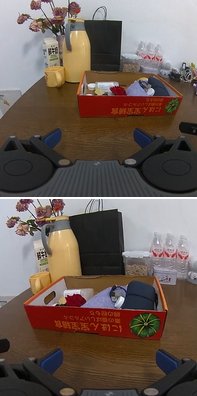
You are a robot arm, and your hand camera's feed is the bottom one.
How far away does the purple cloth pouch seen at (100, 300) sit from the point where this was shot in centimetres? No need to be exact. 32 centimeters
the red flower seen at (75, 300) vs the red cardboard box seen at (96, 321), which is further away the red flower
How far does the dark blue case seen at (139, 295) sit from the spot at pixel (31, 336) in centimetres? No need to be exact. 28 centimeters
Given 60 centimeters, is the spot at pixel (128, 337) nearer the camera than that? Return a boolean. true
